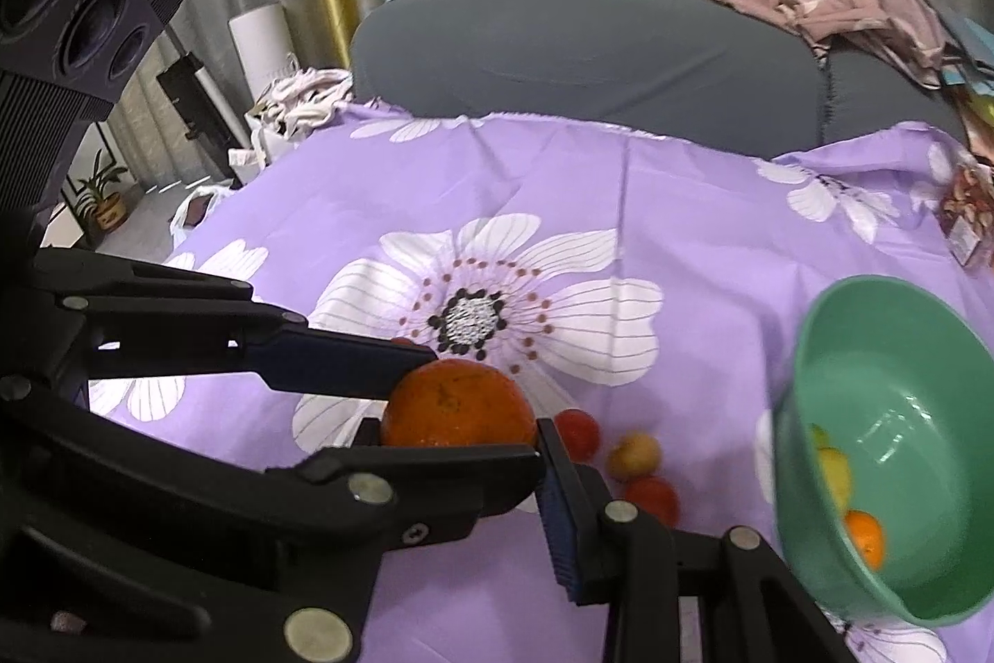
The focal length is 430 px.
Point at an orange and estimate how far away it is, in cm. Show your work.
Pixel: (450, 403)
Edge pixels: (388, 403), (527, 401)
Apparent size = √((527 - 388)² + (403 - 401)²) = 139 px
True size ≈ 3.5 cm
Distance from the camera = focal length × true size / apparent size = 430 × 3.5 / 139 = 10.8 cm
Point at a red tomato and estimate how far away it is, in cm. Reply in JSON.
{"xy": [577, 427], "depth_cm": 20.4}
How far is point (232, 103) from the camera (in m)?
1.208
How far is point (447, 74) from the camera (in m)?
0.580
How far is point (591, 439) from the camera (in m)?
0.201
